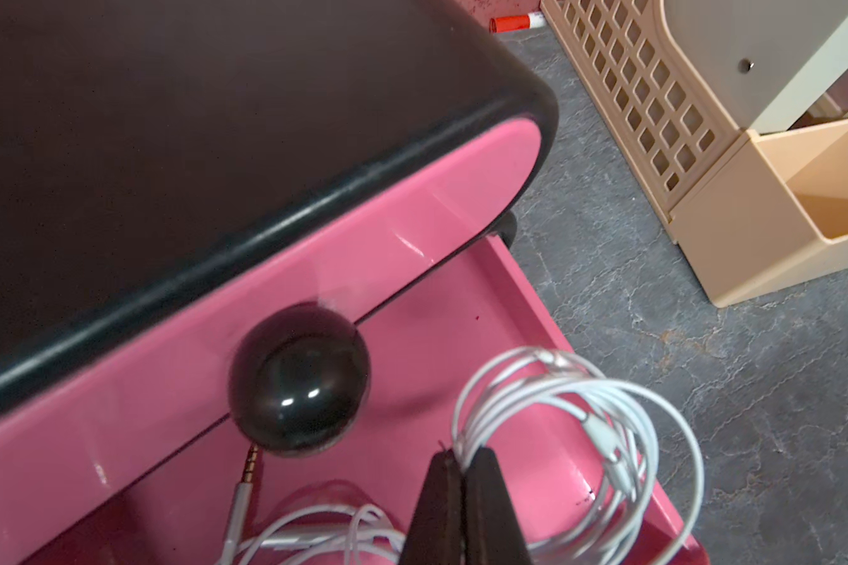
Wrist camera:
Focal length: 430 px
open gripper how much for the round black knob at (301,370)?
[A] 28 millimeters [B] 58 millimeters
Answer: [A]
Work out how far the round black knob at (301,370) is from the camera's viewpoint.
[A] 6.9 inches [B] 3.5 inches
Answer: [B]
